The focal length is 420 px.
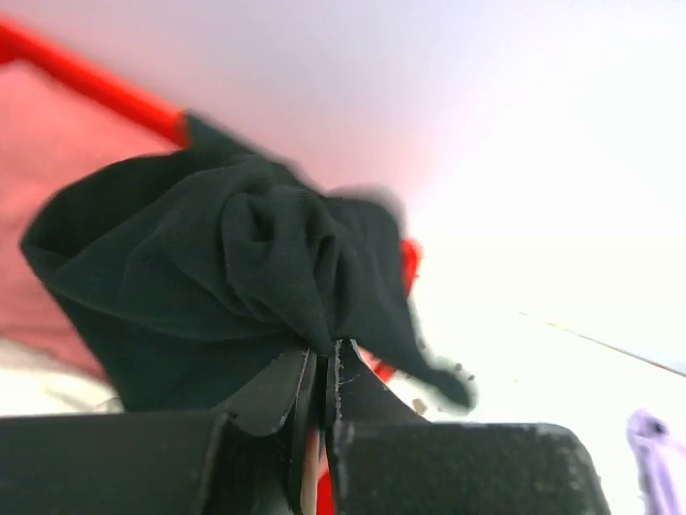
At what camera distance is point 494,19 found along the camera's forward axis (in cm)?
25.5

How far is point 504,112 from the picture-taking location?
1.031 feet

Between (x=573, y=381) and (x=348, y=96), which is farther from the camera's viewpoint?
(x=573, y=381)

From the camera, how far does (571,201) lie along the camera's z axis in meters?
0.388

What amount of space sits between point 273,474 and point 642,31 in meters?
0.310

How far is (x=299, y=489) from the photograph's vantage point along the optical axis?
0.215ft

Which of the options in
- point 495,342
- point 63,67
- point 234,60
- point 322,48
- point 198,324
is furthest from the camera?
point 495,342

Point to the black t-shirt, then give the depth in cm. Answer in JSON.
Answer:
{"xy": [215, 279], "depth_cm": 14.1}

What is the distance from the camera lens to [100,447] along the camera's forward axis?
0.031 meters

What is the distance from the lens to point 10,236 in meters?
0.306

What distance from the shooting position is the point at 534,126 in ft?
1.049

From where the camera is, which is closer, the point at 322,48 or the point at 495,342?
the point at 322,48

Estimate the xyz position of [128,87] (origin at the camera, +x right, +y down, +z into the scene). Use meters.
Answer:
(-0.199, -0.156, 0.372)

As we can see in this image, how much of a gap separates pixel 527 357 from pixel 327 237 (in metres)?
0.482

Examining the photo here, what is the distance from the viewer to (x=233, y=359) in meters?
0.149

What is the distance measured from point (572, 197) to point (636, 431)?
37.2 centimetres

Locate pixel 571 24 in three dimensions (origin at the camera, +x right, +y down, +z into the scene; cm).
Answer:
(13.3, -14.2, 24.8)

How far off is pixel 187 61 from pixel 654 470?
0.693m
